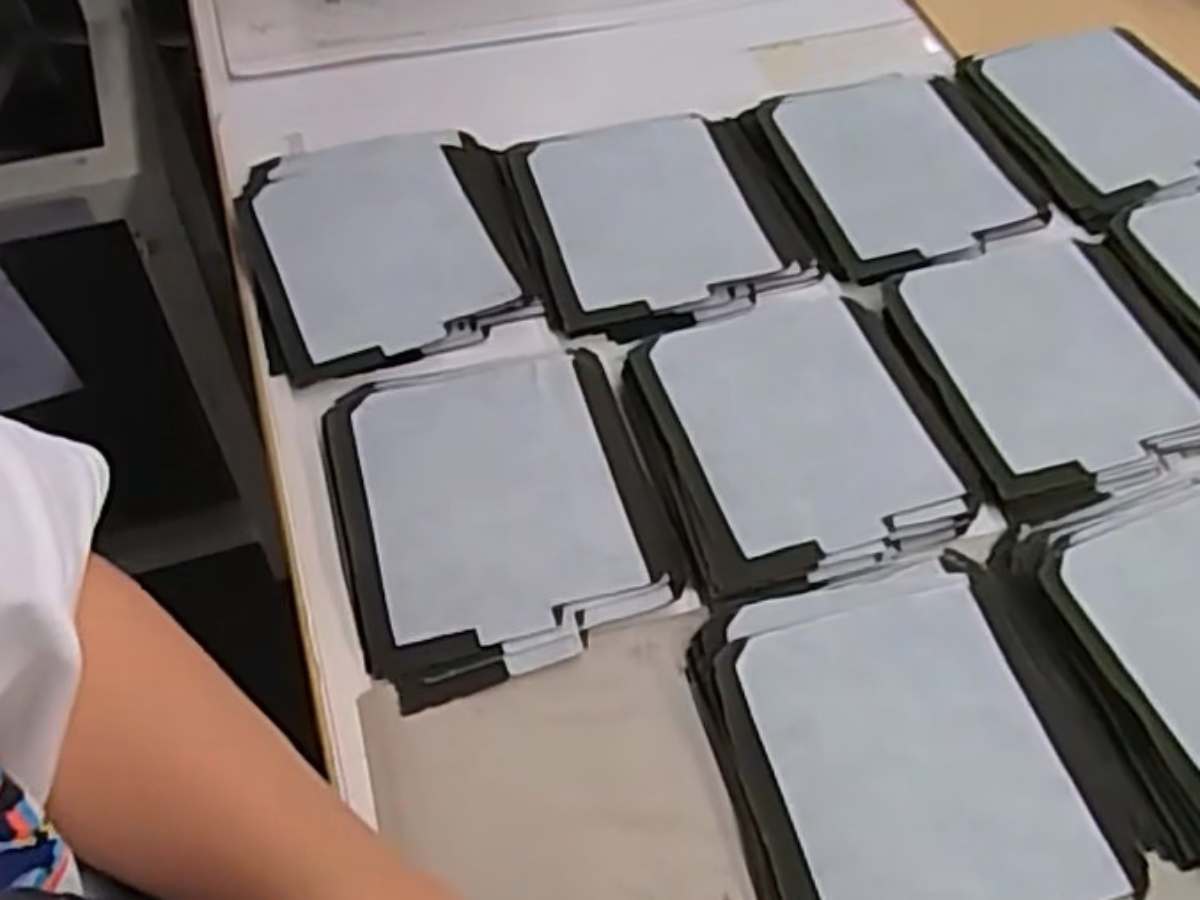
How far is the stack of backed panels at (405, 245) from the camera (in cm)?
56.4
